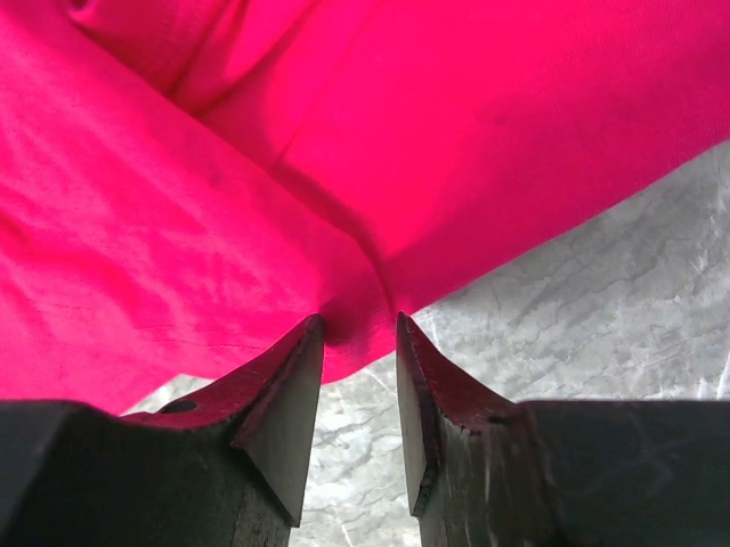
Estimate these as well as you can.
Please tell me the depth of the surface at (273, 450) as seen from the camera.
[A] 0.085 metres
[B] 0.040 metres
[C] 0.385 metres
[D] 0.181 metres
A
distance camera the surface at (38, 282)
[A] 0.036 metres
[B] 0.194 metres
[C] 0.110 metres
[D] 0.063 metres
B
How far is the surface at (432, 350) from where the picture was taken?
[A] 0.111 metres
[B] 0.193 metres
[C] 0.590 metres
[D] 0.338 metres
A
Give an estimate of the distance between the surface at (696, 341) and the surface at (273, 450).
[A] 0.074 metres
[B] 0.041 metres
[C] 0.133 metres
C
